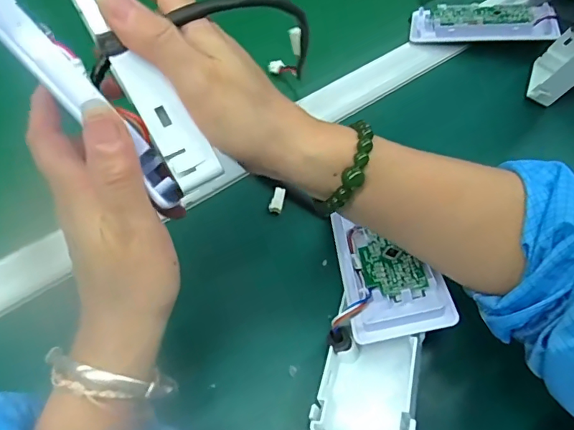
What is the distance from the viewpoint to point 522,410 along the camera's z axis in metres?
0.302

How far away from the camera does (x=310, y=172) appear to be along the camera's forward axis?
235 mm

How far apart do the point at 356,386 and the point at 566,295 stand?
0.137 m

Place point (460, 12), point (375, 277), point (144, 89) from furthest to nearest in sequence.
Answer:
point (460, 12) → point (375, 277) → point (144, 89)

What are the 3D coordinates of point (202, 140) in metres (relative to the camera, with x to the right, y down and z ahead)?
(-0.040, -0.036, 0.228)

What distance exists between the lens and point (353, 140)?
23.8 centimetres

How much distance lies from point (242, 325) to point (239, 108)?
179 millimetres

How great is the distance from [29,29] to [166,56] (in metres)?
0.059

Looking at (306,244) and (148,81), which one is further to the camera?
(306,244)

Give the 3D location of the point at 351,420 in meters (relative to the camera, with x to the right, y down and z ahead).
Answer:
(0.039, 0.123, 0.283)

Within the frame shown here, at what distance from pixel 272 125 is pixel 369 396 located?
17.8cm

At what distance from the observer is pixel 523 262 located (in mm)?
247

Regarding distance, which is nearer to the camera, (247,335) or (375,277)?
(375,277)

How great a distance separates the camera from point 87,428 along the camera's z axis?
0.217m

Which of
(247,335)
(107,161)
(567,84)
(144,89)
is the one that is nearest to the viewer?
(107,161)

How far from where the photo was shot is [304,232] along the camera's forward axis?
37.5 cm

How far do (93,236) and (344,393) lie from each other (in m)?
0.179

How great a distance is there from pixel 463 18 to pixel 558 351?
0.364m

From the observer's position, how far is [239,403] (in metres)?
0.321

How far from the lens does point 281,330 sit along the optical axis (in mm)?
347

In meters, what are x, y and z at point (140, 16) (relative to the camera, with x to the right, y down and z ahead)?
(-0.063, -0.086, 0.209)

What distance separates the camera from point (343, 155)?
234 mm

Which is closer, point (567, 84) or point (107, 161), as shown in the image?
point (107, 161)
